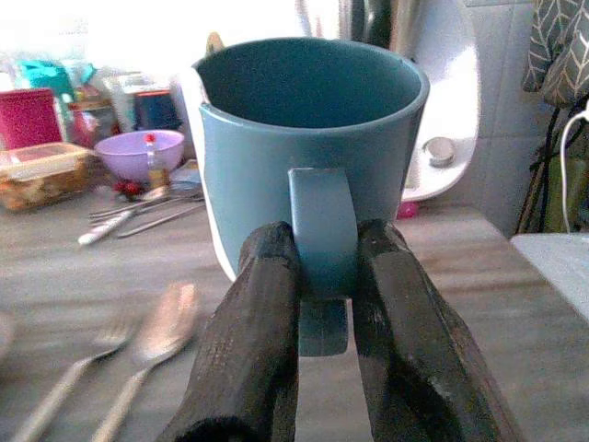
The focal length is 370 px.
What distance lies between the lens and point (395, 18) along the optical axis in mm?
371

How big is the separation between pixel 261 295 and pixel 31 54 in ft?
2.879

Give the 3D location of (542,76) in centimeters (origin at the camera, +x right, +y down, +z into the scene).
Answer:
(38.1, -21.1, 56.2)

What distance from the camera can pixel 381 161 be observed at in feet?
0.339

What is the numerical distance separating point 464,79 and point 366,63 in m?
0.350

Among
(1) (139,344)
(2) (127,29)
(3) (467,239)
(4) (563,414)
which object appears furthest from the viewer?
(2) (127,29)

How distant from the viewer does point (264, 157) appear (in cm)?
9.6

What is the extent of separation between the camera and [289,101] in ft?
0.533

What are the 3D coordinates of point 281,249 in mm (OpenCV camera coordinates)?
(-2, 7, 80)

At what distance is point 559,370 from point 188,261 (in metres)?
0.300

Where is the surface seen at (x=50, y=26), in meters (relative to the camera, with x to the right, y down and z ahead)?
(-0.446, -0.350, 0.690)

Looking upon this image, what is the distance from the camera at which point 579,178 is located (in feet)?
1.879

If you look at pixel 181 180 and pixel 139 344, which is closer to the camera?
pixel 139 344

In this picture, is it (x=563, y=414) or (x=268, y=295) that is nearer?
(x=268, y=295)

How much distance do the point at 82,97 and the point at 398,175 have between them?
0.733 meters

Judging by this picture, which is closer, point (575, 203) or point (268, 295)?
point (268, 295)

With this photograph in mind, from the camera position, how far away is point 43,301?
0.314 metres

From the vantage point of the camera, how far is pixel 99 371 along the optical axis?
0.236 m

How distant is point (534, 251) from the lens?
353 mm

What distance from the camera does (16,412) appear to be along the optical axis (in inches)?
8.42

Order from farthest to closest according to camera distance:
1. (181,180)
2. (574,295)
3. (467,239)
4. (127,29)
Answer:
1. (127,29)
2. (181,180)
3. (467,239)
4. (574,295)

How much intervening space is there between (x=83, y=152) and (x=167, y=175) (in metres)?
0.122

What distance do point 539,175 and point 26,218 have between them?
79.9 cm
